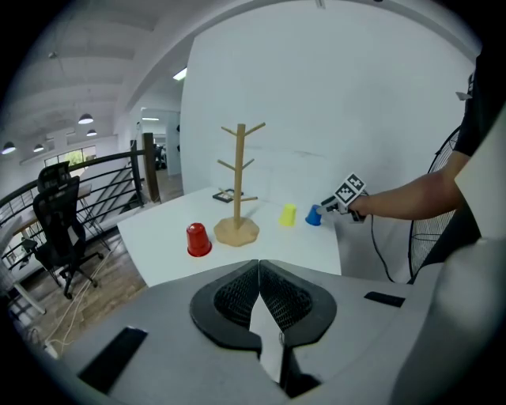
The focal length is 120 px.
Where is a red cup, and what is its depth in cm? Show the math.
Position in the image: (198, 239)
Opposite edges: (187, 240), (208, 238)
Span in the image = √((208 − 187)² + (240 − 238)²) = 21 px
Actual span ≈ 5.5 cm
Depth = focal length × actual span ÷ span in the image = 120 × 5.5 ÷ 21 = 31.4 cm
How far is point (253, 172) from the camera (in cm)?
65.6
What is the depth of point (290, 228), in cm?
45.9
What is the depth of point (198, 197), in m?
0.646
